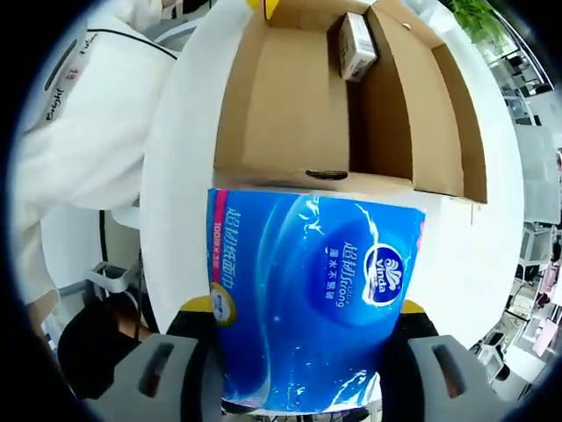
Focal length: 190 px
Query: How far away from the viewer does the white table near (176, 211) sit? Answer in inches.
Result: Around 7.6 inches.
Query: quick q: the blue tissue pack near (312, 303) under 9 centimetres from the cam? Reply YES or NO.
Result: YES.
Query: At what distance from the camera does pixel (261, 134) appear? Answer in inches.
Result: Around 7.8 inches.
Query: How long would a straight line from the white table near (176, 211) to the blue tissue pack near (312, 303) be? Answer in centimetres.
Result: Around 20.7 centimetres.
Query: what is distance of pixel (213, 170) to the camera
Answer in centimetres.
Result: Around 19.7 centimetres.
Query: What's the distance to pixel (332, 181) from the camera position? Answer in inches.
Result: Around 5.1 inches.
